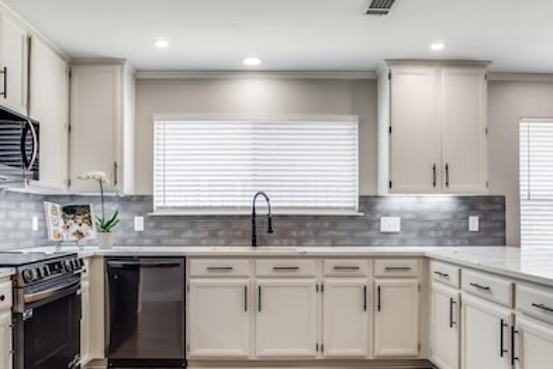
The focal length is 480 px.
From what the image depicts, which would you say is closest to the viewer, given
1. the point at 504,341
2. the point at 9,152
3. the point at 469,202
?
the point at 504,341

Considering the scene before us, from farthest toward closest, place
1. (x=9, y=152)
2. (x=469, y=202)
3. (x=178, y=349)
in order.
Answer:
(x=469, y=202), (x=178, y=349), (x=9, y=152)

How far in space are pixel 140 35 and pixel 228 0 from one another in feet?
2.82

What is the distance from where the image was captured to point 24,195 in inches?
149

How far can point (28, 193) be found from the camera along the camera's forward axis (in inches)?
151

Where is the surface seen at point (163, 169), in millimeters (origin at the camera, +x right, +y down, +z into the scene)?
(-970, -120, 4190)

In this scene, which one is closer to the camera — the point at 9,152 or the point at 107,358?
the point at 9,152

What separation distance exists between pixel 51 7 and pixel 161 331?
7.38 ft

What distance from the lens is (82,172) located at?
3.87m

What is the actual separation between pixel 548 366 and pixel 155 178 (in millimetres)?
3194

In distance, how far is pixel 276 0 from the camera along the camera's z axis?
112 inches

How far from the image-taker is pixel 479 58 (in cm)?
385

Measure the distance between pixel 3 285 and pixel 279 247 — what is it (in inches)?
87.3

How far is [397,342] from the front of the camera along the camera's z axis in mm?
3514

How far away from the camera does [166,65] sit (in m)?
4.04

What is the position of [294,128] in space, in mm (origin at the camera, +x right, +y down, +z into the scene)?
(160, -474, 4239)

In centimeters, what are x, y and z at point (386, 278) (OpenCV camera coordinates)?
(82, 70, 356)

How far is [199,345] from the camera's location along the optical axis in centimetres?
349

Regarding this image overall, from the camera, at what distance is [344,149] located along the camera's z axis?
4.23 metres

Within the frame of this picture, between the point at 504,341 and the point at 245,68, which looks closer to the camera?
the point at 504,341

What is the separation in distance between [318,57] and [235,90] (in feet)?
2.64

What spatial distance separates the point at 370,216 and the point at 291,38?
1.63 m

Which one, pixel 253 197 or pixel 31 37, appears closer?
pixel 31 37
